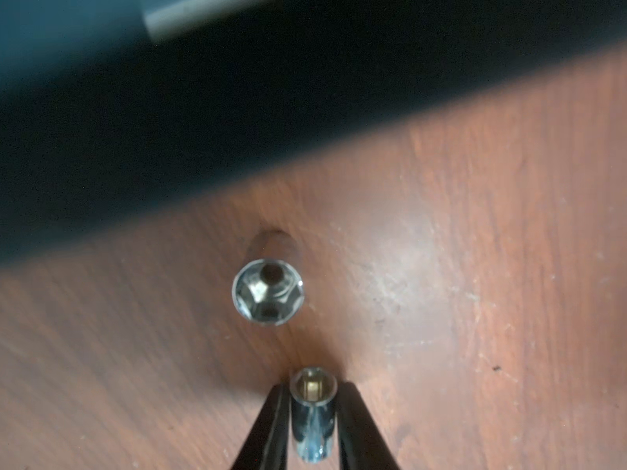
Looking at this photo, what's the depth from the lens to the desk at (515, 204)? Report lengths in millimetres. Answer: It's 83 millimetres away.
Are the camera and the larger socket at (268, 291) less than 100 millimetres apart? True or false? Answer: true
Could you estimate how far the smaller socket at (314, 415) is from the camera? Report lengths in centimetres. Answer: 7.8 centimetres or so.
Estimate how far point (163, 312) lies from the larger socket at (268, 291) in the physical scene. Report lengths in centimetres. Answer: roughly 4.3 centimetres
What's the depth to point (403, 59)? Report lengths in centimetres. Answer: About 6.9 centimetres.
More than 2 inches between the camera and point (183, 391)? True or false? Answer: true
